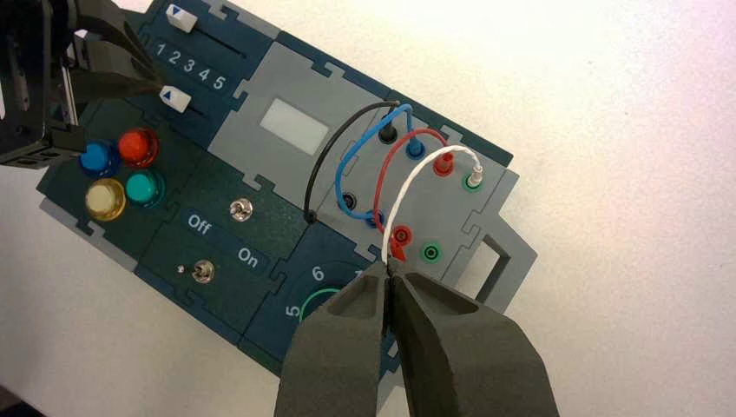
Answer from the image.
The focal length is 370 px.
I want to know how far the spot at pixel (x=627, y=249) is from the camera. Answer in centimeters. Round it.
32
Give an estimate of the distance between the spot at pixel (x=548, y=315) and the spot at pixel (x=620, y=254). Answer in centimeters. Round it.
8
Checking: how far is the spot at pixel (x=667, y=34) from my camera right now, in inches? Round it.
13
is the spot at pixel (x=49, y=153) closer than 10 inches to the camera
Yes.
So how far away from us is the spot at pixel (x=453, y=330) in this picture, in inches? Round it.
3
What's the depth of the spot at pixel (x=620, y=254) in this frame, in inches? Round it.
13
